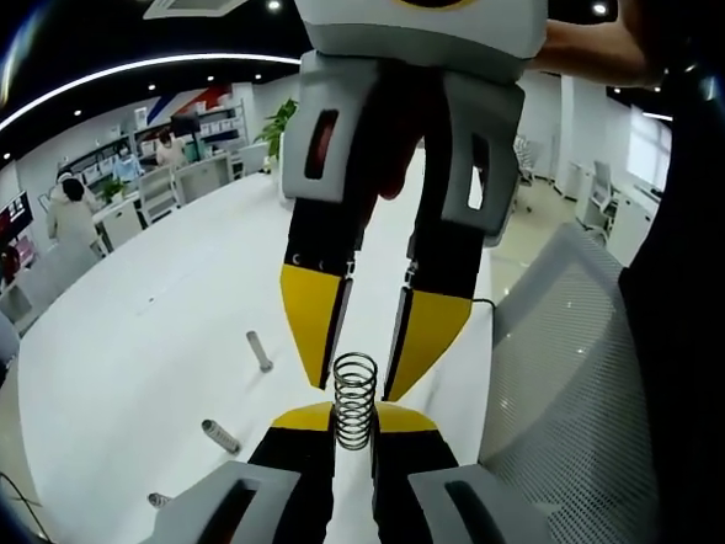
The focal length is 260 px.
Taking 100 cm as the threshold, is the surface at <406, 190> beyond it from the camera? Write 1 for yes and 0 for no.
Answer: 0
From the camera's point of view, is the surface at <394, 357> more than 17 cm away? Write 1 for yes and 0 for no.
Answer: 0
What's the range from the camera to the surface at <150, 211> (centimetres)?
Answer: 208.1
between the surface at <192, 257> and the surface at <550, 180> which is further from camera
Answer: surface at <550, 180>
